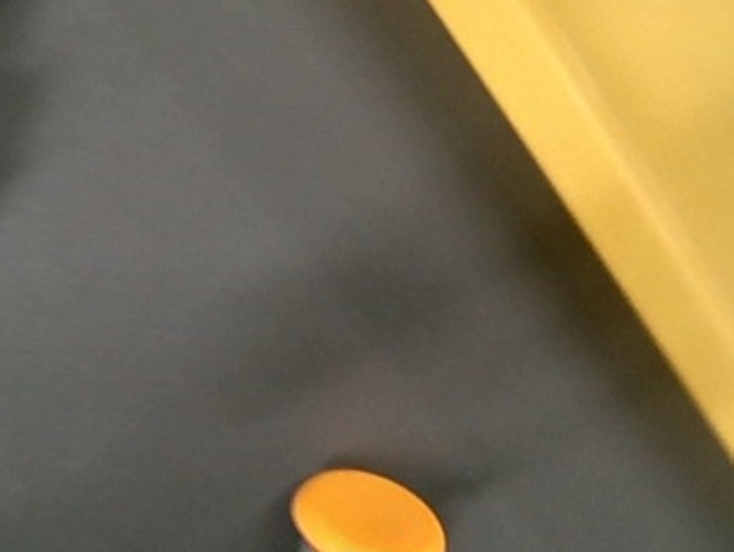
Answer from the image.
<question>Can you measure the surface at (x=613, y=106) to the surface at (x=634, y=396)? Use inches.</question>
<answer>approx. 3.0 inches</answer>
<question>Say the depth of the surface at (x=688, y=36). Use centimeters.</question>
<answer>approx. 21.8 centimeters</answer>
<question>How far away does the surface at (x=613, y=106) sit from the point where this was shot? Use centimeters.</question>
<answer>approx. 21.9 centimeters</answer>
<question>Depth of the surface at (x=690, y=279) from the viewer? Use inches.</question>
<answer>approx. 8.2 inches</answer>
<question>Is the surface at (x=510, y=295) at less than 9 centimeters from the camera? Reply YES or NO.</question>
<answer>NO</answer>
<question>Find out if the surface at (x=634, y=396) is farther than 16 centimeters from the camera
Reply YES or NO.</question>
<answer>YES</answer>
